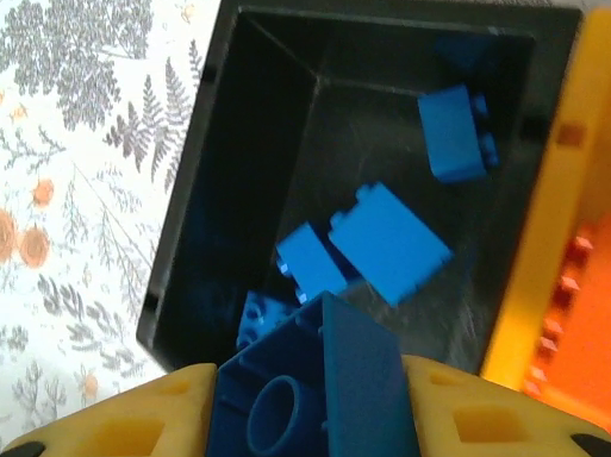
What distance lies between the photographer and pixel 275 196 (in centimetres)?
23.1

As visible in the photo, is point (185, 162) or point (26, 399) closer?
point (185, 162)

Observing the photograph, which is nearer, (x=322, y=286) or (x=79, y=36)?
(x=322, y=286)

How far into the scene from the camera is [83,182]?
0.998ft

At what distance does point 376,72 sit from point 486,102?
0.048 metres

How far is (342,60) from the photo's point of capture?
0.195 metres

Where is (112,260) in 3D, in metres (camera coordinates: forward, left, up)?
(0.292, 0.122, -0.020)

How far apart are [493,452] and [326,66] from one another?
18.1cm

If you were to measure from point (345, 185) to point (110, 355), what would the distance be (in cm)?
18.5

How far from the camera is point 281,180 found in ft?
0.759

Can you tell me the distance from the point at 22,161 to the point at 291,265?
246 millimetres

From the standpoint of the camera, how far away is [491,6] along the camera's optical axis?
132mm

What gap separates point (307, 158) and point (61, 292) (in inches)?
7.75

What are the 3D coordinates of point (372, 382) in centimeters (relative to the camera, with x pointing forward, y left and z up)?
(8.2, -1.2, -2.7)

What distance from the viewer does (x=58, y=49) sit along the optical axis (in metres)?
0.319

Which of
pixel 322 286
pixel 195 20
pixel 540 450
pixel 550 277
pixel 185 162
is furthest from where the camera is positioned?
pixel 195 20

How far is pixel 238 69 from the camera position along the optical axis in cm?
17.6

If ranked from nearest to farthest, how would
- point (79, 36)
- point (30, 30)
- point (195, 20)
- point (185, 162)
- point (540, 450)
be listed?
point (540, 450) < point (185, 162) < point (195, 20) < point (79, 36) < point (30, 30)

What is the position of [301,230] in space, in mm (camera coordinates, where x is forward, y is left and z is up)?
(203, 2, -1)

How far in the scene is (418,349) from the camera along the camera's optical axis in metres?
0.213

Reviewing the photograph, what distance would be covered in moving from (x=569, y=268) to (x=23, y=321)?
337 millimetres

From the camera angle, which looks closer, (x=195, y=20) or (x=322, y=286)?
(x=322, y=286)

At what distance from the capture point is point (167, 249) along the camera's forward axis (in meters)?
0.177
